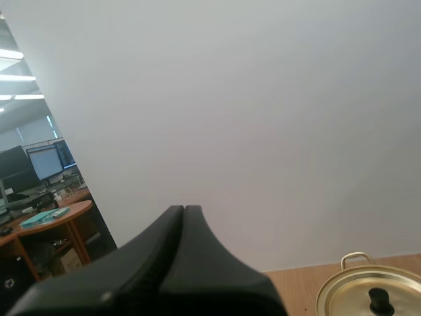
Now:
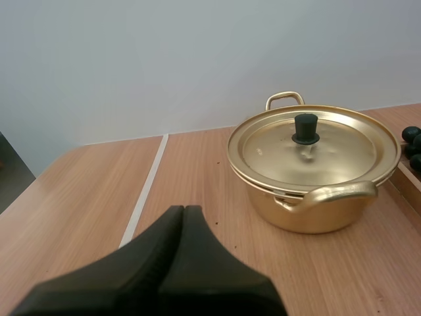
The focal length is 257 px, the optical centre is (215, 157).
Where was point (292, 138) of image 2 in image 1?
[370, 308]
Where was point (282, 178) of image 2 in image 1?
out of view
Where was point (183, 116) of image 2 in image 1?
[268, 258]
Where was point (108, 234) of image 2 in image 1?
out of view
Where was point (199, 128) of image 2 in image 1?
[283, 268]
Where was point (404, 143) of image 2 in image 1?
out of view
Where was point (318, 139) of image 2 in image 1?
[393, 311]
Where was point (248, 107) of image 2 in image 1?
[324, 250]
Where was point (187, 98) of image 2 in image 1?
[271, 245]
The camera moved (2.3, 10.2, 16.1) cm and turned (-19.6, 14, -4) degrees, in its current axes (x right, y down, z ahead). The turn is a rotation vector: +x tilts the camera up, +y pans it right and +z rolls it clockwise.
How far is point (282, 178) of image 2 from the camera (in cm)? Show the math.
In image 1: out of view, so can't triangulate
Depth ≈ 23.5 cm
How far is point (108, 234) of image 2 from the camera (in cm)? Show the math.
In image 1: out of view, so can't triangulate
Depth ≈ 30.8 cm
